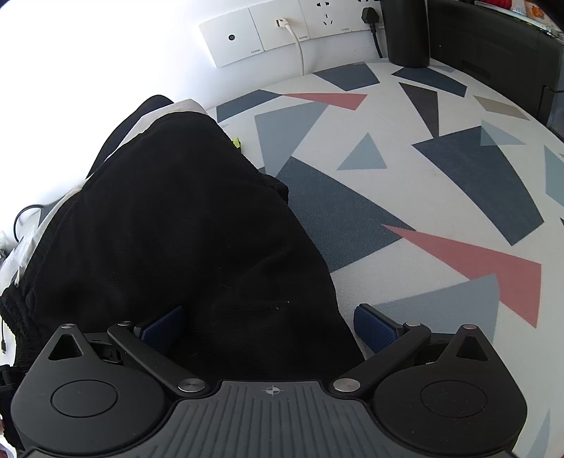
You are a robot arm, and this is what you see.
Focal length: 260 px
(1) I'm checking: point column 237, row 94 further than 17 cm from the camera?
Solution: Yes.
